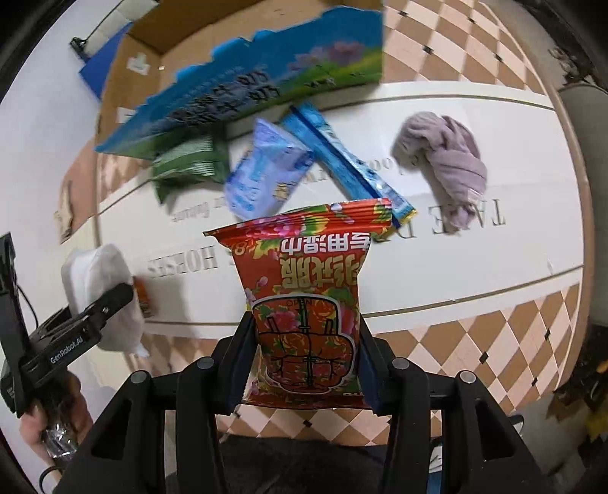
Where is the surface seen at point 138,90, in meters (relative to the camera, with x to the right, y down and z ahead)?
(-0.239, -0.238, 0.205)

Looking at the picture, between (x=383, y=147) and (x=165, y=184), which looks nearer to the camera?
(x=383, y=147)

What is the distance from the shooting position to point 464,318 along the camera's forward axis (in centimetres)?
14.2

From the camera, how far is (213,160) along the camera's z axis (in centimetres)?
17.8

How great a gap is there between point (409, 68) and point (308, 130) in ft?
0.348

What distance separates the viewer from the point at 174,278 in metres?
0.220

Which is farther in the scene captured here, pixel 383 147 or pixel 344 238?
pixel 383 147

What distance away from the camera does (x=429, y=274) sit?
0.149 m

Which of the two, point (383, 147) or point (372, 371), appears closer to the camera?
point (372, 371)

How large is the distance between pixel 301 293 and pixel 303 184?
109 mm

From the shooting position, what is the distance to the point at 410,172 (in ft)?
0.477

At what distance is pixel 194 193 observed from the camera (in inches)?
7.94

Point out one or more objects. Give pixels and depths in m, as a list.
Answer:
- purple cloth (445, 159): 0.125 m
- long blue packet (342, 159): 0.153 m
- green packet (190, 162): 0.175 m
- red flowered wipes pack (308, 300): 0.083 m
- white mat (474, 266): 0.137 m
- light blue pack (262, 171): 0.154 m

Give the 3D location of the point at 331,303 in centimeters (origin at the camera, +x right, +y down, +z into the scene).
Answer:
(1.0, 1.7, 8.2)

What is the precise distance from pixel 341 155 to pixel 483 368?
0.686 feet

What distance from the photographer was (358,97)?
0.148 metres

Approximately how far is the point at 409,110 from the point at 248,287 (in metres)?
0.166

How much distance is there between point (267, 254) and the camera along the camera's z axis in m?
0.084
